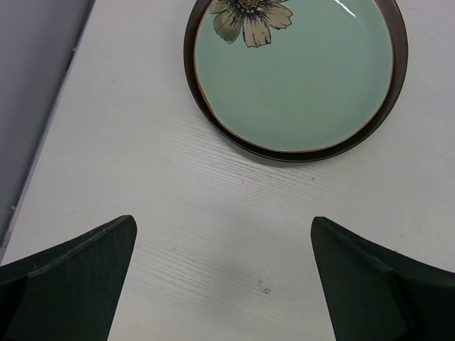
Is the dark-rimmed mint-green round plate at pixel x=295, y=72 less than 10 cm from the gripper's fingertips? No.
